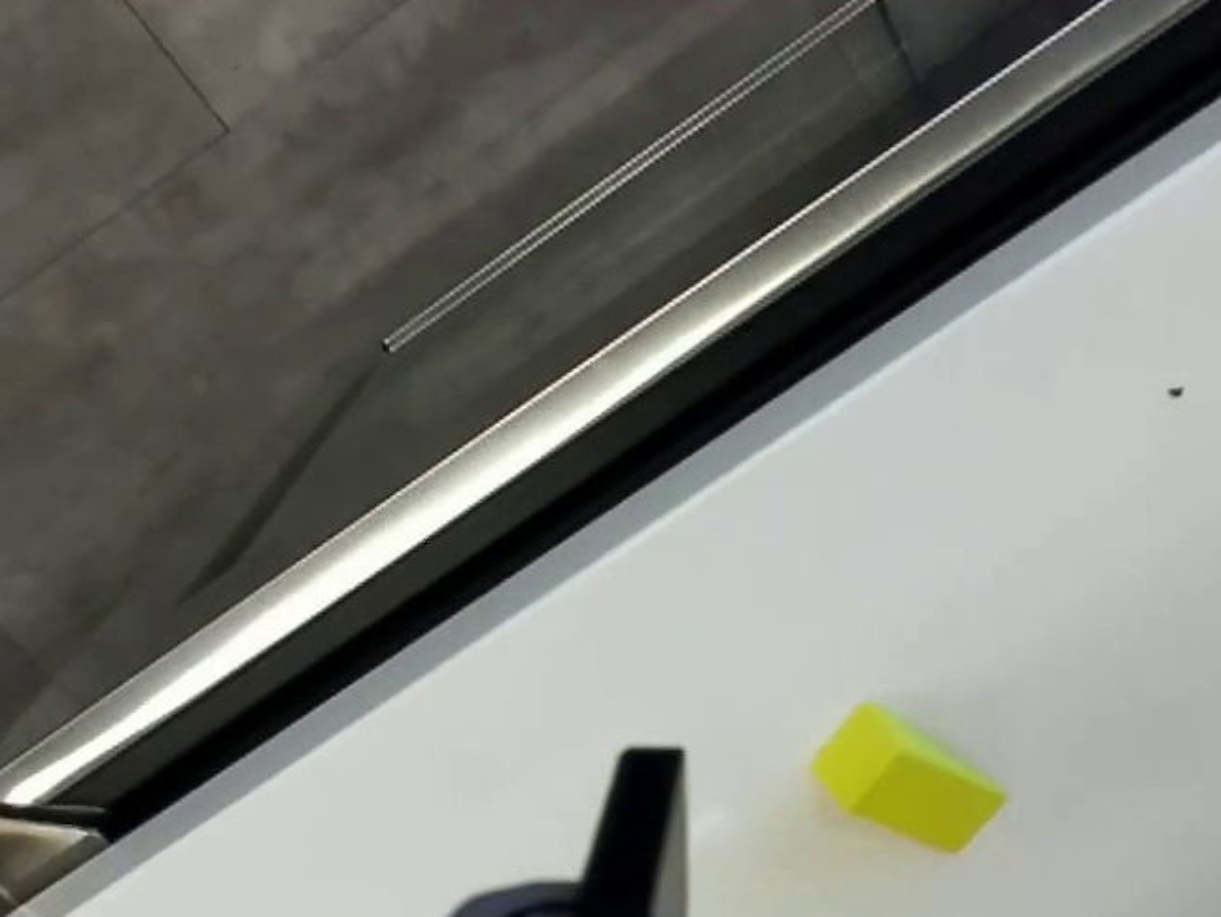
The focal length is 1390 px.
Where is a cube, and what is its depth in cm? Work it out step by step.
Position in the image: (896, 779)
Endpoints: (879, 823), (933, 742)
Size in pixels = sqrt((933 - 879)^2 + (823 - 742)^2) = 97 px
True size ≈ 3.2 cm
Depth = focal length * true size / size in pixels = 1390 * 3.2 / 97 = 45.9 cm
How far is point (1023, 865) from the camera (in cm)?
48.6
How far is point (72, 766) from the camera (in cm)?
48.0
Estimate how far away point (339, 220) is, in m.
1.15
